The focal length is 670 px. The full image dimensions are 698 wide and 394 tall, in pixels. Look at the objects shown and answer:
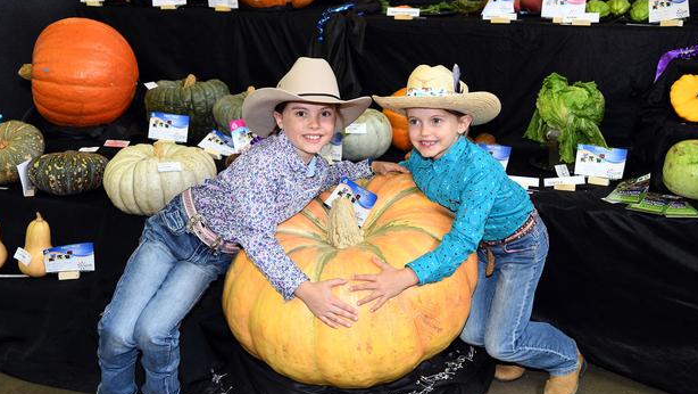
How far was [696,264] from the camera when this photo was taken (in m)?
2.47

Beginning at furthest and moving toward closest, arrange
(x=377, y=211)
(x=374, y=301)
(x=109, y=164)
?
(x=109, y=164) → (x=377, y=211) → (x=374, y=301)

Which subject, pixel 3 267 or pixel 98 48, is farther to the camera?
pixel 98 48

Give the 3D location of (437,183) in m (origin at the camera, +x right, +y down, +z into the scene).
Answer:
(0.29, -0.04, 2.21)

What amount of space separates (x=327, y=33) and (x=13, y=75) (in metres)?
1.87

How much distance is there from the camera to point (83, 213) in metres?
2.88

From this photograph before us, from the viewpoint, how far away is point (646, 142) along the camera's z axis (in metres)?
2.80

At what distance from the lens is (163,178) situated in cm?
272

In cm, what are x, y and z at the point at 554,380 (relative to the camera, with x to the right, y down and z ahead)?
(78, 70, 254)

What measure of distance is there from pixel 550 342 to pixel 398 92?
1305mm

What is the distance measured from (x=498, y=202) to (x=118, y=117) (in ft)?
7.92

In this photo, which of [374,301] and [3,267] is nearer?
[374,301]

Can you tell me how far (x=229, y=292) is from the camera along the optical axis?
2.20 metres

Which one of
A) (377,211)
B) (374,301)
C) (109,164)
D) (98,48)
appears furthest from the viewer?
(98,48)

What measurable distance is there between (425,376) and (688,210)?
1.16m

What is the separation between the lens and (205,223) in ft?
7.46

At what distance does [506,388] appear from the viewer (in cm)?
266

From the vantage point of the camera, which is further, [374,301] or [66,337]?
[66,337]

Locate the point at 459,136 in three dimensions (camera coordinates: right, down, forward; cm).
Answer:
(37, -20, 221)

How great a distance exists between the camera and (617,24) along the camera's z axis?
3.15 meters

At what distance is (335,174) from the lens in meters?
2.45

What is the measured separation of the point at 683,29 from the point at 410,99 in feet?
5.35

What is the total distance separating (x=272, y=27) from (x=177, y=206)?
5.56 ft
